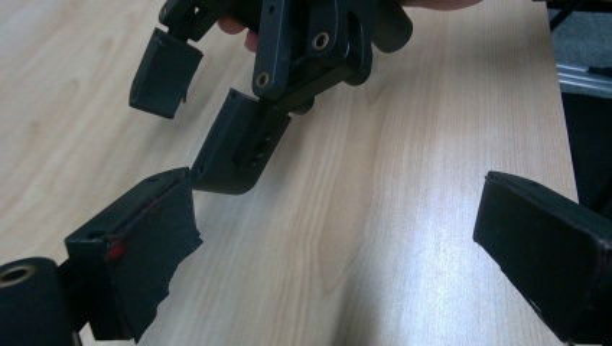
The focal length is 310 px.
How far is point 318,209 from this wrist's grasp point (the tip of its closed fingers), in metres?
0.06

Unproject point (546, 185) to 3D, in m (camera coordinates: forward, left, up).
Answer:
(0.177, -0.138, -0.007)

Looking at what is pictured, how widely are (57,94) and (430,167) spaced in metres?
0.27

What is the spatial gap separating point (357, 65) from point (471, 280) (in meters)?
0.13

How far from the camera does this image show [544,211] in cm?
7.2

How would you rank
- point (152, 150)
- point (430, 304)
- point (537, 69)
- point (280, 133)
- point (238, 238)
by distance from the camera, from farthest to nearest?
point (537, 69) → point (152, 150) → point (238, 238) → point (430, 304) → point (280, 133)

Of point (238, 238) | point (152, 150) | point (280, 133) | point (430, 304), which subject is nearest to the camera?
point (280, 133)

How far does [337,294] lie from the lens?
152 millimetres

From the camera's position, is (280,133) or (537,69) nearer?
(280,133)

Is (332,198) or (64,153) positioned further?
(64,153)

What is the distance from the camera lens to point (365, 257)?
16.1cm

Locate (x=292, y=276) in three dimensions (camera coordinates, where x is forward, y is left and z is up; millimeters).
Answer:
(158, 6, -52)

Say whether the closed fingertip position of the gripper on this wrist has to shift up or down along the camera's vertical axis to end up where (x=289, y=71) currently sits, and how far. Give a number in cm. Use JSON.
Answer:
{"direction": "up", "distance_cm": 3.7}

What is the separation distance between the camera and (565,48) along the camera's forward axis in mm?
920

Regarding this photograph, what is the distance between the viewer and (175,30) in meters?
0.15

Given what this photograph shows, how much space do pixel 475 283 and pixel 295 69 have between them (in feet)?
0.44

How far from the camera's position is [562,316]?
0.07 metres

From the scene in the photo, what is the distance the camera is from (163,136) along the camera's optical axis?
0.20m

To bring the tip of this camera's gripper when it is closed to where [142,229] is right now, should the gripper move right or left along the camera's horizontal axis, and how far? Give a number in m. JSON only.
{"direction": "left", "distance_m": 0.042}

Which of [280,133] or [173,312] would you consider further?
[173,312]

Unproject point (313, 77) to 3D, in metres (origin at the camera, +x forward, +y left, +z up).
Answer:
(0.090, -0.003, 0.028)

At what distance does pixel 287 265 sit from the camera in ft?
0.53

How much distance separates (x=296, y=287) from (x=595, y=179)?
0.23m

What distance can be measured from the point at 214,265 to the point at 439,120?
16.3 cm

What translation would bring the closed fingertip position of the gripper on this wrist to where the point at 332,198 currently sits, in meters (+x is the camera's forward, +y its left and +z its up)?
(0.066, -0.005, -0.008)

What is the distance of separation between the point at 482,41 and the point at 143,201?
26.7 cm

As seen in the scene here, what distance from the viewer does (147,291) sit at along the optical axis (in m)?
0.06
